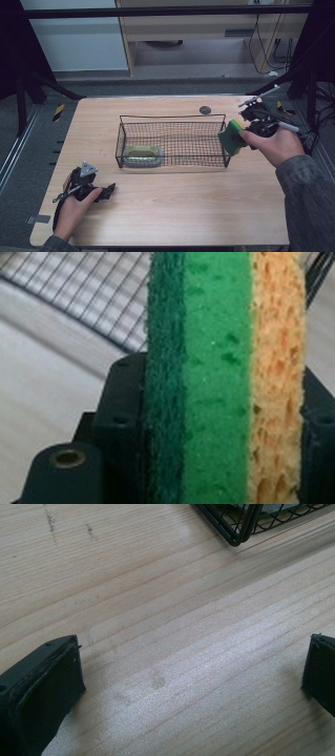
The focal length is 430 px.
What depth would a depth sensor at the camera report for the point at (232, 424), in mm? Number only. Answer: 70
Range to the sponge at (226, 381), in mm? Number only. Answer: 70
What is the true 3D distance from the point at (70, 349) to the sponge at (226, 381), in mm? Number only. Answer: 268
how far is the point at (194, 338) from the point at (66, 501) in real life
Report lengths in mm. Number only. Answer: 32
How far off is the point at (66, 501) from whoever took this picture, in mm? Number only. Answer: 64
Between the point at (232, 424) and the point at (226, 349), what's the distance, in mm? Number only. Answer: 12
